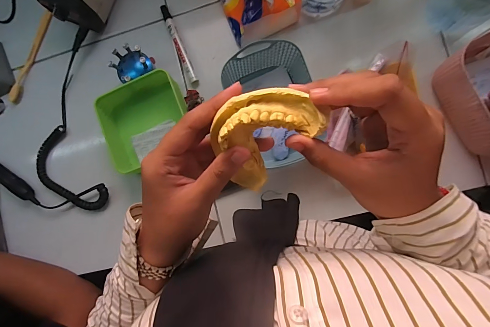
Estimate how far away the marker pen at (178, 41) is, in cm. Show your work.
Edge pixels: (161, 5), (195, 87)
Real size parallel to the image plane ~ 15.1 cm
Size in pixels = sqrt((195 - 161)**2 + (87 - 5)**2) = 89 px
Focal length ~ 300 px
Distance from the camera = focal length * real size / size in pixels = 300 * 15.1 / 89 = 50.9 cm
